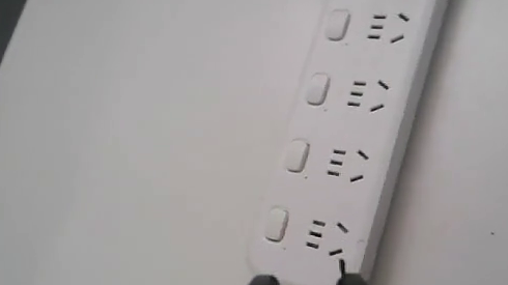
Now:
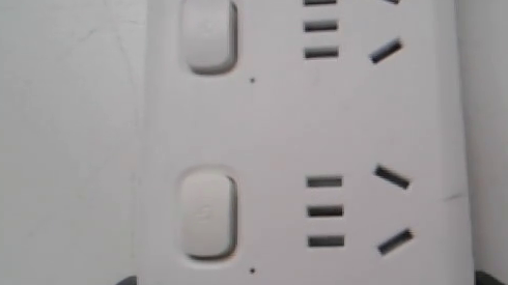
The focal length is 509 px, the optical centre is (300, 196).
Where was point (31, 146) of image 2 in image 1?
[236, 184]
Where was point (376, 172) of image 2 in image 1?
[337, 224]
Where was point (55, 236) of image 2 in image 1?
[237, 222]
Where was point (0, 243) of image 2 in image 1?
[217, 220]
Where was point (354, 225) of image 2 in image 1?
[324, 242]
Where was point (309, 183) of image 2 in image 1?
[315, 224]
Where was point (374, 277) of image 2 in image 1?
[326, 261]
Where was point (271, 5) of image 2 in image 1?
[319, 156]
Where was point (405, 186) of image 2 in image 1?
[346, 232]
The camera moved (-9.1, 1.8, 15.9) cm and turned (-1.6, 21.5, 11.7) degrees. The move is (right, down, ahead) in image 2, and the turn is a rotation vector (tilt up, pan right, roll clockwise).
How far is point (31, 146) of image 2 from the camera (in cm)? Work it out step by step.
In image 1: (236, 184)
Lens distortion: small
Without the rotation = (236, 184) rotated by (1.6, -21.5, -11.7) degrees = (20, 204)
Parallax in y = 204 − 146 = 58 px
Pixels from centre = 204 − 196 = 8 px
Depth = (focal length × move down − pixels from centre × move ahead) ÷ parallax = (509 × 1.8 − 8 × 15.9) ÷ 58 = (916.2 − 127.2) ÷ 58 = 789 ÷ 58 = 13.6 cm
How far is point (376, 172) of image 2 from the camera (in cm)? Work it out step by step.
In image 1: (337, 224)
Lens distortion: small
Without the rotation = (337, 224) rotated by (1.6, -21.5, -11.7) degrees = (146, 222)
Parallax in x = 146 − 376 = -230 px
Pixels from centre = 146 − 300 = -154 px
Depth = (focal length × move right − pixels from centre × move ahead) ÷ parallax = (509 × (-9.1) − (-154) × 15.9) ÷ (-230) = (-4631.9 − (-2448.6)) ÷ (-230) = -2183.3 ÷ (-230) = 9.5 cm
